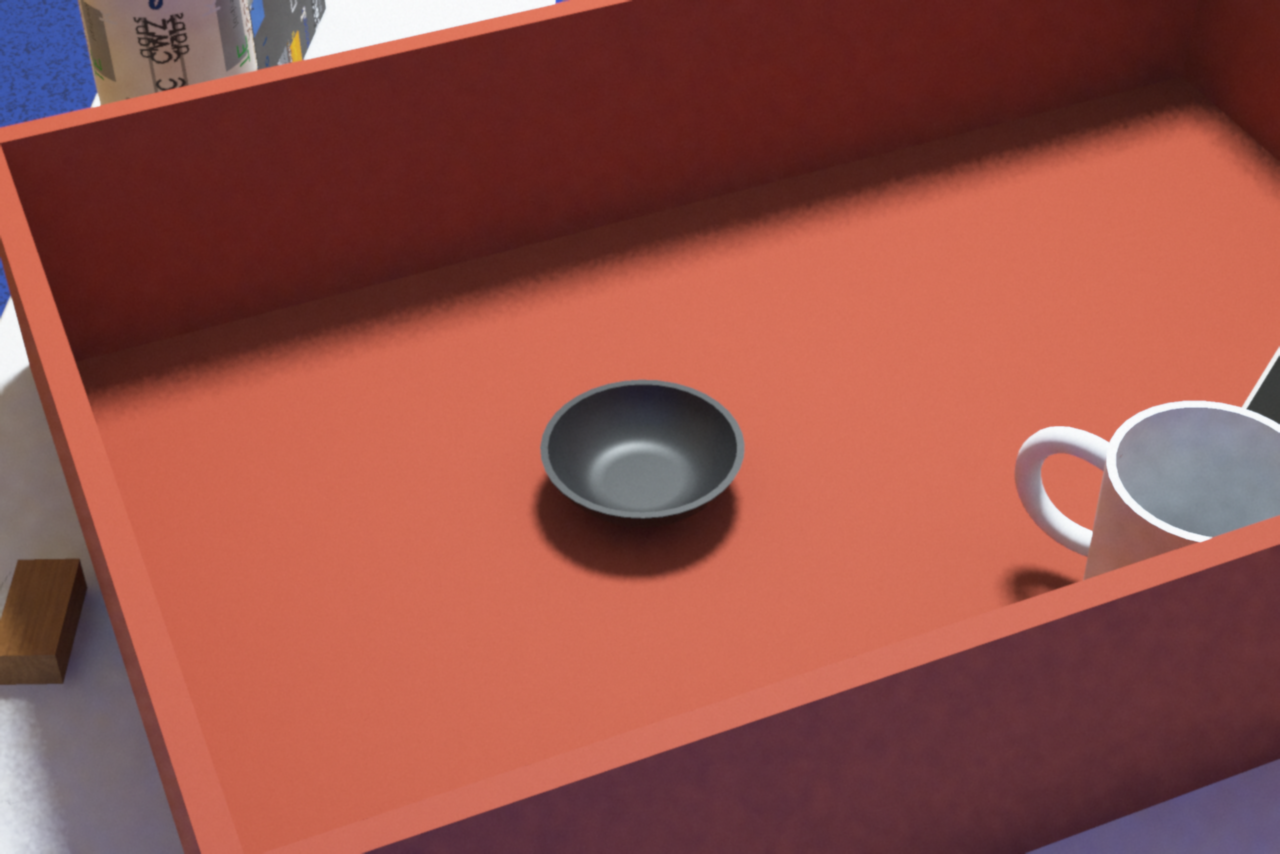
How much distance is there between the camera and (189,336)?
93.1 centimetres

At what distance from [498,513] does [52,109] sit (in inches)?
76.61

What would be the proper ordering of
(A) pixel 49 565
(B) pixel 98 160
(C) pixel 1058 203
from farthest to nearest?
(C) pixel 1058 203 > (B) pixel 98 160 > (A) pixel 49 565

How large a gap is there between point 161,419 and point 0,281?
5.140 ft

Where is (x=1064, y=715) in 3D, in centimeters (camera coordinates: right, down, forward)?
(13.7, 9.3, 67.8)

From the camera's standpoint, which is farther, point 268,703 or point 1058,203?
point 1058,203

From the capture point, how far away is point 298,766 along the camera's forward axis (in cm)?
75.1

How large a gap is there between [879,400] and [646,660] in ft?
0.581

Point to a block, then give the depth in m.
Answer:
(40,620), 0.787 m

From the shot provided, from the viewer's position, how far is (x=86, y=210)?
0.874 metres

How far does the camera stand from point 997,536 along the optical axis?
834 millimetres

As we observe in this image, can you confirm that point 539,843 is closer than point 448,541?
Yes

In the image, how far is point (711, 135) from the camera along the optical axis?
98.1 centimetres

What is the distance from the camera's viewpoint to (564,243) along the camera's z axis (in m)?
0.980

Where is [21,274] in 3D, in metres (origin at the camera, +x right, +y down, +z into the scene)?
(-0.228, -0.056, 0.775)

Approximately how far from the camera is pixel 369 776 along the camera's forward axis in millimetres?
747

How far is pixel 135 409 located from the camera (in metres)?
0.895

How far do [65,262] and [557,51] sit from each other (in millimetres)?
229
